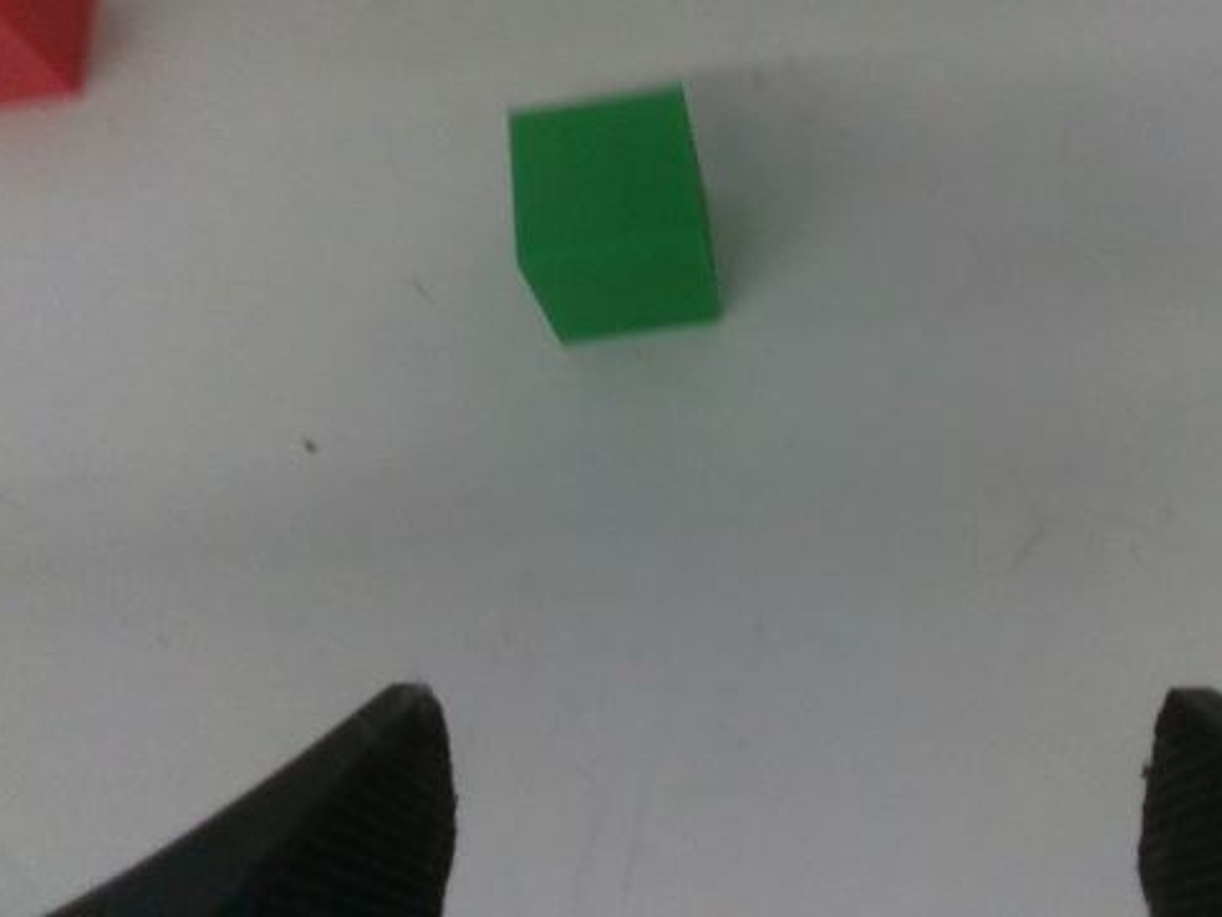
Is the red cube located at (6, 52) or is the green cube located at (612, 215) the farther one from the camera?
The red cube
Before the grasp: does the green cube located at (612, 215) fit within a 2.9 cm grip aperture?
No
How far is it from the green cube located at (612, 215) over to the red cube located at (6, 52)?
230 mm
